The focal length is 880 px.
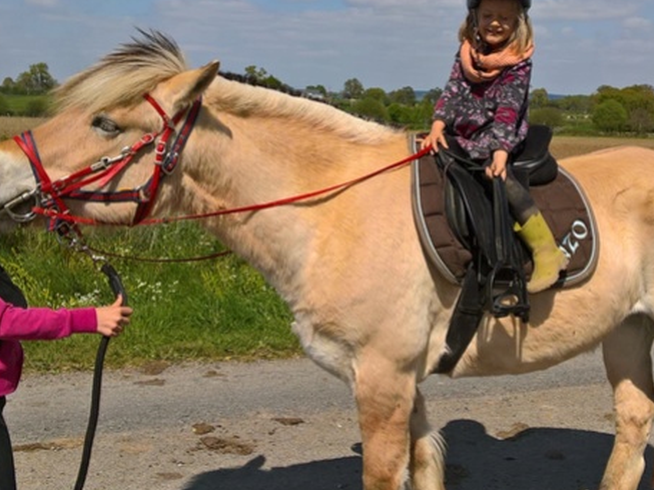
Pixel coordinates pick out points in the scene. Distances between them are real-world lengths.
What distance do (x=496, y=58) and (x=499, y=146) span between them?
408 millimetres

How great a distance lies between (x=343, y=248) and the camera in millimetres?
3496

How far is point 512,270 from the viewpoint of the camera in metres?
3.55

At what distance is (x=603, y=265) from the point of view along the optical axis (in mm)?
3836

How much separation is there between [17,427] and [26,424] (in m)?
0.06

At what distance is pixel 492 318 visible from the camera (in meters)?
3.74

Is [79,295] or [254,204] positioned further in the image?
[79,295]

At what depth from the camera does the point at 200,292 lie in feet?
27.0

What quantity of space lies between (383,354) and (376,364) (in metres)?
0.05

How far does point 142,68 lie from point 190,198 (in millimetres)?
541

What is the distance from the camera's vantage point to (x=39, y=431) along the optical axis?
17.4 ft

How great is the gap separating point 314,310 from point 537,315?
1.02m

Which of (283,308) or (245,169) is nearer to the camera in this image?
(245,169)

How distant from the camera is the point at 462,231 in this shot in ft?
11.6

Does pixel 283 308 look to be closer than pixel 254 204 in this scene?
No

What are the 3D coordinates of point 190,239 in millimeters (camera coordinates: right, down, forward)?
(-1488, -57, 9623)

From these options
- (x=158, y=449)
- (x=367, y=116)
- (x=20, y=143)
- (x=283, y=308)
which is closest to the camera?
(x=20, y=143)

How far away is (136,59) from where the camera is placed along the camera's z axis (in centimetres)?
345

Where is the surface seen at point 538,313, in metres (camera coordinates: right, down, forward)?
(0.93, 0.30, 3.80)

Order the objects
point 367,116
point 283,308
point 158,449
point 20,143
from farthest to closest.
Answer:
point 283,308
point 158,449
point 367,116
point 20,143

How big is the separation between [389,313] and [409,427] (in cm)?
71

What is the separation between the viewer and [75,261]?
335 inches

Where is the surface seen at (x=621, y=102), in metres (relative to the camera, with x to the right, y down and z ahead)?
(21.10, -10.22, 61.55)
